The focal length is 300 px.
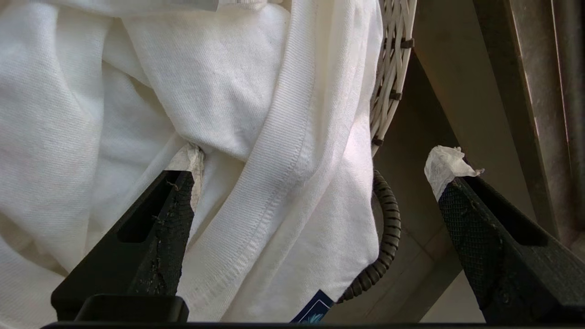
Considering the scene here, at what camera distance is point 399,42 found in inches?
8.59

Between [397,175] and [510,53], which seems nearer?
[510,53]

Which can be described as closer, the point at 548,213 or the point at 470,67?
the point at 470,67

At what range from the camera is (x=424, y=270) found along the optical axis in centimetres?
102.4

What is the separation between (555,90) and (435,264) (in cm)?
76.7

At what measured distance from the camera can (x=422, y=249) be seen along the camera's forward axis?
961 millimetres

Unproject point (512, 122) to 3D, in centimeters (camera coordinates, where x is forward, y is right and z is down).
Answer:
(50.9, 38.2, -7.9)

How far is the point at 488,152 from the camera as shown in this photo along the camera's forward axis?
0.660m

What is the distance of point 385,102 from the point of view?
0.750ft

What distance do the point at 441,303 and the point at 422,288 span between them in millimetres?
75

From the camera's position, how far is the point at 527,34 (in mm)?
371

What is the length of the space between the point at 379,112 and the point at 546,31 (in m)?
0.327

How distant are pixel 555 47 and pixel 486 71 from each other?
8.7cm

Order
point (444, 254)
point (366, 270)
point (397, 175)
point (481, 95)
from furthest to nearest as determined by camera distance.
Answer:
point (444, 254) → point (397, 175) → point (481, 95) → point (366, 270)

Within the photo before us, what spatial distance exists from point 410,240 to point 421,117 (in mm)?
408

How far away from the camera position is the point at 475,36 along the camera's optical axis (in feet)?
1.401

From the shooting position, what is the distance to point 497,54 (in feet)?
1.361

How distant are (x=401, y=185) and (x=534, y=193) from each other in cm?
28.1

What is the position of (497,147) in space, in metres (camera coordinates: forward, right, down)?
(0.619, 0.432, -0.043)

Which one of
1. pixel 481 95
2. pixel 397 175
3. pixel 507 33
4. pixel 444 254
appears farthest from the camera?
pixel 444 254

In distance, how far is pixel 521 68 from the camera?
40.4cm

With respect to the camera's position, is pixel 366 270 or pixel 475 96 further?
pixel 475 96

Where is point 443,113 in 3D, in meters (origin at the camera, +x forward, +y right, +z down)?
(0.667, 0.340, -0.123)
